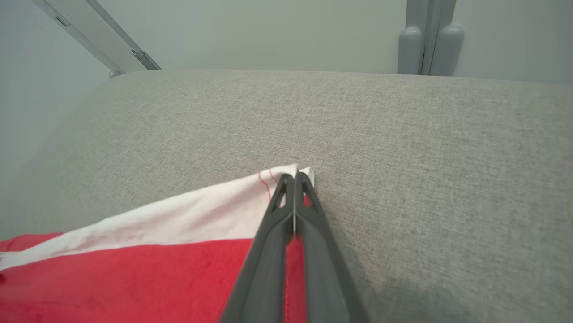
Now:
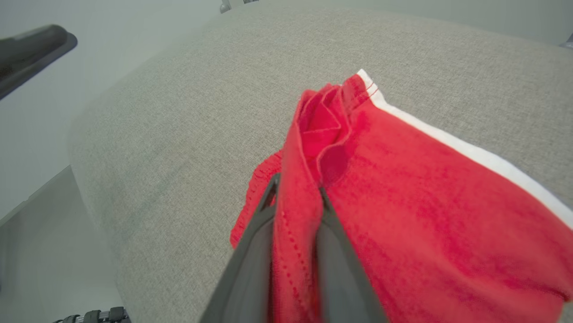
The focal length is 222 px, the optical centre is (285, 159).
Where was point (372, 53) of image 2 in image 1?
[124, 148]
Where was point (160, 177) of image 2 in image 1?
out of view
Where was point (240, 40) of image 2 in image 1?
[46, 145]
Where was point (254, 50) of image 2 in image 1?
[49, 160]
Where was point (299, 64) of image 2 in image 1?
[68, 177]
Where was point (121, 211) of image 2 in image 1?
out of view
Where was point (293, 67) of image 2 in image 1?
[63, 182]
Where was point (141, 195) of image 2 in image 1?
out of view
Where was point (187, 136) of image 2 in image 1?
out of view
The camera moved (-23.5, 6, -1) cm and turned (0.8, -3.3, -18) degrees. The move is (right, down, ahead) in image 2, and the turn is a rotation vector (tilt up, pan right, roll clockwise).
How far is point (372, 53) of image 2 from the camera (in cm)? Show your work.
Match in image 1: (124, 148)
Lens distortion: small
Without the rotation = (124, 148) rotated by (-0.8, 3.3, 18) degrees = (153, 106)
Disparity in x = 153 - 372 = -219 px
Pixels from centre = 153 - 285 = -132 px
Depth = (focal length · move right - pixels from centre · move ahead) / disparity = (222 · (-23.5) - (-132) · (-1)) / (-219) = (-5217 - 132) / (-219) = -5349 / (-219) = 24.4 cm
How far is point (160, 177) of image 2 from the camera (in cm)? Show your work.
Match in image 1: out of view, so can't triangulate
Depth by eye ≈ 21.7 cm
